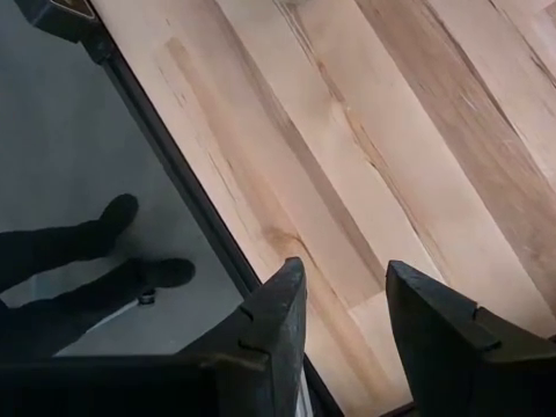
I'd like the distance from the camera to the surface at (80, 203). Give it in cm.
~138.5 centimeters
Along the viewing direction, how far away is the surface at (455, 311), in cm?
~7.0 centimeters
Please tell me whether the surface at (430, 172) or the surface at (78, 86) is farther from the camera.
The surface at (78, 86)
